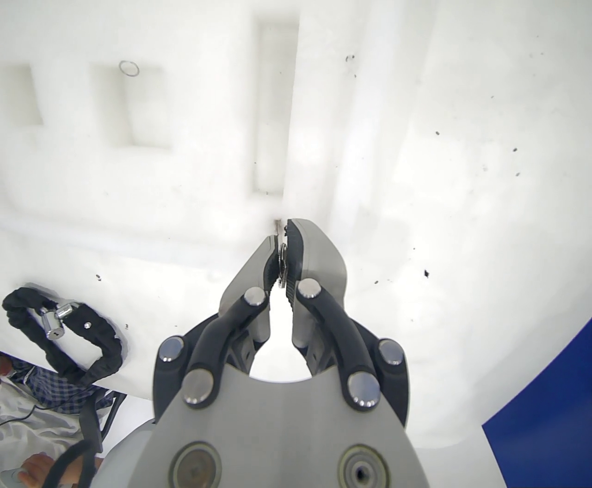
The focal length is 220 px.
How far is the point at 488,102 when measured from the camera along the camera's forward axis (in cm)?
13.0

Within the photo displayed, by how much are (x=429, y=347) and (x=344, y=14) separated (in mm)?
308

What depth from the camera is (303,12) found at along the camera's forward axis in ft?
0.389

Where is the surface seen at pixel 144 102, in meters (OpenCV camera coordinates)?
(-0.101, -0.094, 0.151)

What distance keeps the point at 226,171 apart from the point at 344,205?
0.095 meters

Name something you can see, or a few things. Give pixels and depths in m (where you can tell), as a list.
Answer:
- small ring (128, 68)
- small metal key (282, 256): 0.120 m

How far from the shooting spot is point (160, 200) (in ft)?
0.623

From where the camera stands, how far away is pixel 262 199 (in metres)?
0.181

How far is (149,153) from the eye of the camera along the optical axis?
0.170 meters

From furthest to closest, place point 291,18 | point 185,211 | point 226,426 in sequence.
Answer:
point 185,211 → point 291,18 → point 226,426

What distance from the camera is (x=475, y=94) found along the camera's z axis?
13.0 cm

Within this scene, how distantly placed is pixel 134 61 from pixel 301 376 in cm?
36.5

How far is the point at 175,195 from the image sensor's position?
186 millimetres

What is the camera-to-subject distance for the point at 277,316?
246 mm

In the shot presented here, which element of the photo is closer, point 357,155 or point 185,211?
point 357,155

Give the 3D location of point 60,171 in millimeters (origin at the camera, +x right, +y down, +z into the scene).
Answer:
(-204, -58, 187)

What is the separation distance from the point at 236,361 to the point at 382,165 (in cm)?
15.2

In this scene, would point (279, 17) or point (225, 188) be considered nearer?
point (279, 17)
